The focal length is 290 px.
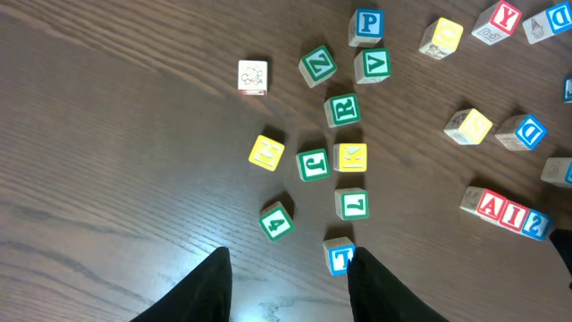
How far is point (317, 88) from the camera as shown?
1.109 ft

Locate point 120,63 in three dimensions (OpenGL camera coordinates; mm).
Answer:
(-188, 110, -322)

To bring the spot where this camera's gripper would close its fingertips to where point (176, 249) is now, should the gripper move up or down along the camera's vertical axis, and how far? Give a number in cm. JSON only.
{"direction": "down", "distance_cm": 6.7}

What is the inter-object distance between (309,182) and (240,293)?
153 mm

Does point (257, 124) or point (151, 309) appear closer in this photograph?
point (151, 309)

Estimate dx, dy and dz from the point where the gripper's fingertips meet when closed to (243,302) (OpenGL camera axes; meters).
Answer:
(-0.051, -0.132, -0.245)

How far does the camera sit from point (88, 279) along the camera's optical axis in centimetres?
32.7

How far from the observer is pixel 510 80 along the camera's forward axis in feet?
1.16

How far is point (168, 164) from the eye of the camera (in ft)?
1.08

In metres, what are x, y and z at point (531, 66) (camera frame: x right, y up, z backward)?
(0.301, 0.117, -0.355)

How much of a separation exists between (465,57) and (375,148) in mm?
156

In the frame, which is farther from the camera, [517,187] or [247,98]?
[517,187]

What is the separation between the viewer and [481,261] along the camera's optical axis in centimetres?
35.8

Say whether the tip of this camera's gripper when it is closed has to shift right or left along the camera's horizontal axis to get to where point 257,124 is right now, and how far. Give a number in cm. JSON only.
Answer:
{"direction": "left", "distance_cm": 3.4}

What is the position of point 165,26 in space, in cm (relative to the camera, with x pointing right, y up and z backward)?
(-13.8, 15.2, -32.4)

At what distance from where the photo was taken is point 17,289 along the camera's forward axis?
1.054 feet

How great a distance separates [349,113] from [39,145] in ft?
1.12

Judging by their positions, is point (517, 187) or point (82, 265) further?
point (517, 187)

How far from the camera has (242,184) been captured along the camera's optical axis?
0.34 m

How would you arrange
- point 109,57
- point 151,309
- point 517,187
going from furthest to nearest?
point 517,187, point 109,57, point 151,309

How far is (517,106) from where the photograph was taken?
1.167ft

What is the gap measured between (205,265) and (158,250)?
0.956 feet

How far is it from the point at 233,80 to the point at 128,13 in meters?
0.14

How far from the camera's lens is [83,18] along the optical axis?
318 millimetres

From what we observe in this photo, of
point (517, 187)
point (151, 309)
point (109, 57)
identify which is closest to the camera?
point (151, 309)

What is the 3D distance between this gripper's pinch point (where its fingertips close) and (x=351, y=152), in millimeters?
231

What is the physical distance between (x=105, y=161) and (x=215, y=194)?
0.13m
